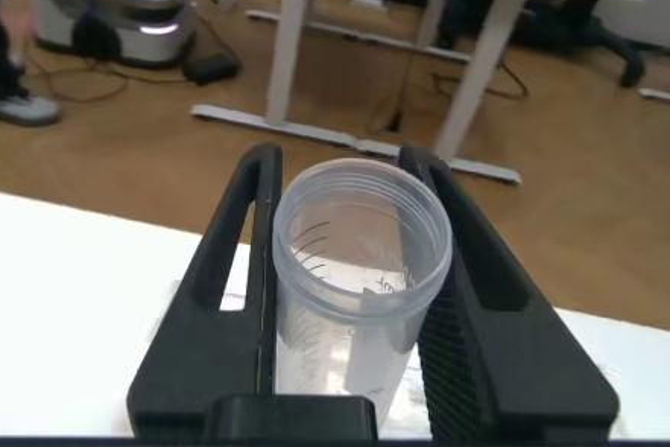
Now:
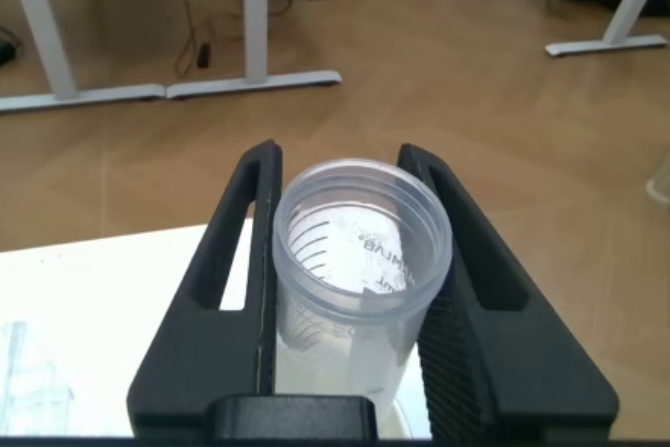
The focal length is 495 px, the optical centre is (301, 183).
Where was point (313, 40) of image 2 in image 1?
[498, 135]
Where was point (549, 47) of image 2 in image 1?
out of view
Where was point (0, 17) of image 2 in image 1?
[229, 39]
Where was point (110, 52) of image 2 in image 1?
[312, 94]
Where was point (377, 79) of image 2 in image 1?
[555, 192]
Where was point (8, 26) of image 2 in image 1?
[234, 48]
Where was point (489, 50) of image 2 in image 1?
out of view
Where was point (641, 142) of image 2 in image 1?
out of view
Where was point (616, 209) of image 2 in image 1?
out of view
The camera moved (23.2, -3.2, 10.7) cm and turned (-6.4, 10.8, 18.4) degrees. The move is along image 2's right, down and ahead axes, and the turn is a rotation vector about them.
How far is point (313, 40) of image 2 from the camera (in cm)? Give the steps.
Match in image 1: (498, 135)
Lens distortion: small
Corrected for the turn = (498, 135) rotated by (6.4, -10.8, -18.4) degrees = (368, 39)
Shift in x = 368 - 313 = 55 px
Pixels from centre = 368 - 301 = 67 px
Depth = (focal length * move right - pixels from centre * move ahead) / shift = (495 * 23.2 - 67 * 10.7) / 55 = (11484 - 716.9) / 55 = 10767.1 / 55 = 195.8 cm
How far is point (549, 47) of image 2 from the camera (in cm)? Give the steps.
Match in image 1: out of view, so can't triangulate
Estimated depth: about 195.0 cm
